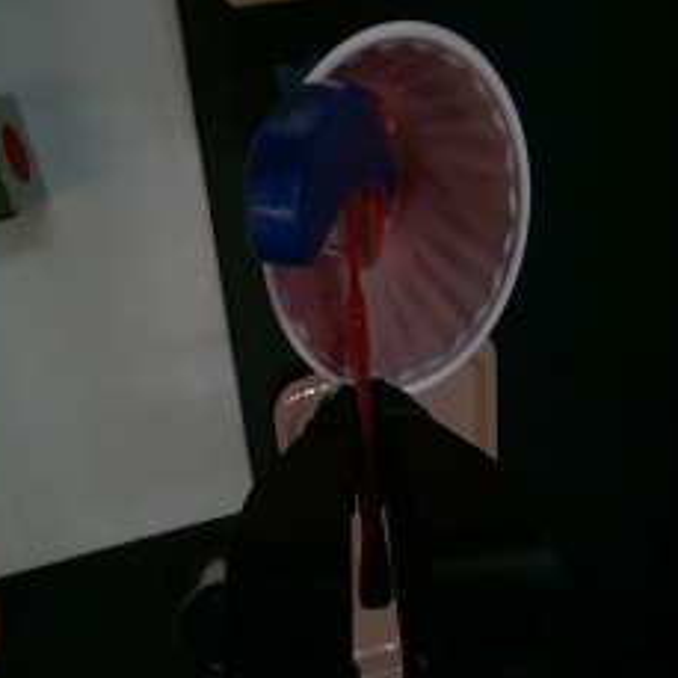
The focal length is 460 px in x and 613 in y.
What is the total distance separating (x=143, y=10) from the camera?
0.228 m

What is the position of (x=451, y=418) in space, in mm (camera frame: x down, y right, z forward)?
(42, 78, 321)

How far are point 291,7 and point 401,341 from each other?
145 mm

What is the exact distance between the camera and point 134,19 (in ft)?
0.749

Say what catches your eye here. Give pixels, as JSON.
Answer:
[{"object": "red knife", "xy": [362, 344]}, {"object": "cup", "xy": [433, 185]}]

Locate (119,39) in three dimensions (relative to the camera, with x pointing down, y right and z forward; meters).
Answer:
(-0.111, -0.108, 0.230)

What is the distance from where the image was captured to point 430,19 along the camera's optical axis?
258mm

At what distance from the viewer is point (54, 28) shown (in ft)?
0.731

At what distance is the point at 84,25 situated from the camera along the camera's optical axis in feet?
0.738

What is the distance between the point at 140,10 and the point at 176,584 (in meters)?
0.270

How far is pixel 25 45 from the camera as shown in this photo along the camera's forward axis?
222 mm

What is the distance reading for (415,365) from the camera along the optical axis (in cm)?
19.6

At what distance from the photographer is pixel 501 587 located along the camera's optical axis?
0.063 meters
